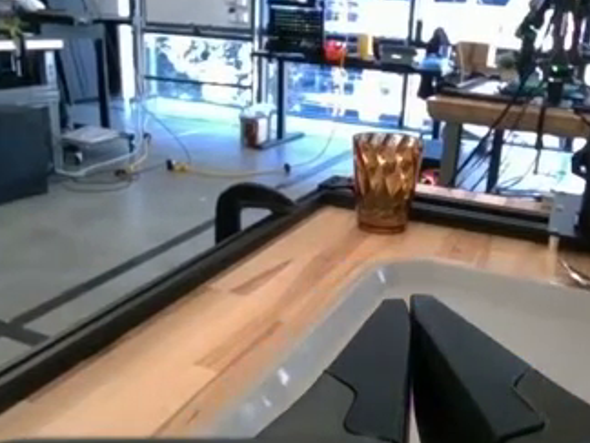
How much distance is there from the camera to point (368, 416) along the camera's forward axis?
2.45 inches

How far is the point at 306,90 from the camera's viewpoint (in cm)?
448.6

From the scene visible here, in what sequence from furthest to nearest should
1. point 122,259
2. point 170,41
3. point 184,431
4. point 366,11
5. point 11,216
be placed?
point 170,41
point 366,11
point 11,216
point 122,259
point 184,431

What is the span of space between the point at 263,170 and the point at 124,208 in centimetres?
95.2

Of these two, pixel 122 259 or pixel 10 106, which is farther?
pixel 10 106

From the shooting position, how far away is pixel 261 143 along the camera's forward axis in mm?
4597

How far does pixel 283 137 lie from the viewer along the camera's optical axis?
15.371 feet

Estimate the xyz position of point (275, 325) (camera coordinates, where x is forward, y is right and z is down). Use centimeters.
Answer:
(50.4, -1.5, 8.8)

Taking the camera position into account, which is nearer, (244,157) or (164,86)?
(244,157)

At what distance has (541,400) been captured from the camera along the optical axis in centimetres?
6.4

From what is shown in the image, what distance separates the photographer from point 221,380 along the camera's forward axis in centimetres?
42.8

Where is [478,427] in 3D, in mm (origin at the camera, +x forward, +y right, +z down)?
(64, 20, 23)

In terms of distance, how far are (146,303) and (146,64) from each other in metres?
4.51

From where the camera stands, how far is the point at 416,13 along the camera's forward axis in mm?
4094

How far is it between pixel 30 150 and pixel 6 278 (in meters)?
1.22

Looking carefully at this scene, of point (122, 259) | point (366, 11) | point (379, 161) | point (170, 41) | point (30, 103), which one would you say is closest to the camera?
point (379, 161)

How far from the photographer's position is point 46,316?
229.6cm

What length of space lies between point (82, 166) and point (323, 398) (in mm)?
4274

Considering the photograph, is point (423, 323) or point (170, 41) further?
point (170, 41)

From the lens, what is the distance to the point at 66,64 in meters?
4.15

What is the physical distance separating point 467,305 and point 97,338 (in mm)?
320

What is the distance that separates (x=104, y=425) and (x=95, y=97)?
4369 millimetres

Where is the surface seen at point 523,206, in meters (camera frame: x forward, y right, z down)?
(0.795, 0.319, -0.020)
